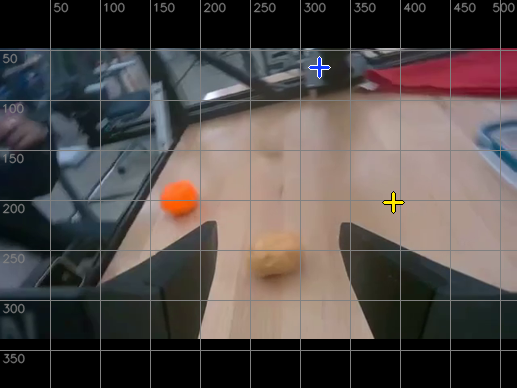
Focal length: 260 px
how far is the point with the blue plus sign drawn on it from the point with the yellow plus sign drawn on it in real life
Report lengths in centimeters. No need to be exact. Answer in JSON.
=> {"estimate_cm": 39}
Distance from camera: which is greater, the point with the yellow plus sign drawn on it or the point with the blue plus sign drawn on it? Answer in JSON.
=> {"estimate": "point with the blue plus sign drawn on it"}
